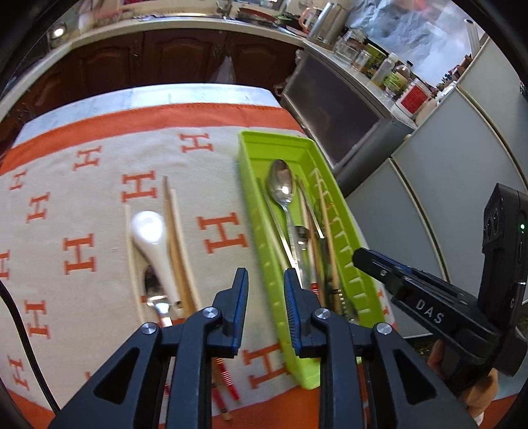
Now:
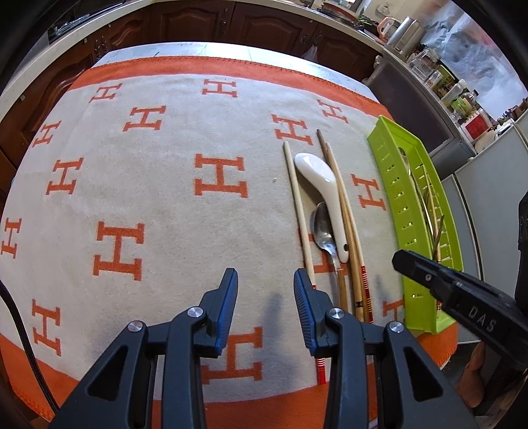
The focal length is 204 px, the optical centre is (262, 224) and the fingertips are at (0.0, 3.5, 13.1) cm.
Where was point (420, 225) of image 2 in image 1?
[275, 262]
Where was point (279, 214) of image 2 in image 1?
[118, 281]
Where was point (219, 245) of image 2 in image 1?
[81, 313]
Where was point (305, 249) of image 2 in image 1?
[138, 311]
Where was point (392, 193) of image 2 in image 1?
[255, 224]
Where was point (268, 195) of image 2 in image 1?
[110, 266]
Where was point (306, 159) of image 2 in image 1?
[138, 221]
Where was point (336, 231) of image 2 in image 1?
[167, 290]
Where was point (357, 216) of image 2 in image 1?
[199, 266]
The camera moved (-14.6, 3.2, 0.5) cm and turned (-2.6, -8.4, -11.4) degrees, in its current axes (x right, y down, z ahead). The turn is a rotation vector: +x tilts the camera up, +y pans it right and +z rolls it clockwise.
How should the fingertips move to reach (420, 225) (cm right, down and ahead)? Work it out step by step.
In image 1: (275, 262)
Lens distortion: too large to triangulate
Depth: about 17.7 cm
Right of the camera: about 17.6 cm
Down from the camera: about 0.2 cm
Offset = (right, down, depth) - fingertips = (17.6, 0.2, 17.7) - (0.0, 3.5, 13.1) = (17.6, -3.3, 4.6) cm
Would the fingertips close on that exact spot? no
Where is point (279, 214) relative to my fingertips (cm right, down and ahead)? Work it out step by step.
In image 1: (118, 281)
Lens distortion: too large to triangulate
Depth: about 18.1 cm
Right of the camera = (x - centre x) * depth / focal length = (279 - 262) * 18.1 / 204 = 1.5 cm
Down from the camera = (y - centre y) * depth / focal length = (214 - 224) * 18.1 / 204 = -0.9 cm
Offset = (right, down, depth) - fingertips = (1.5, -0.9, 18.1) - (0.0, 3.5, 13.1) = (1.5, -4.4, 5.0) cm
Would the fingertips close on that exact spot? no
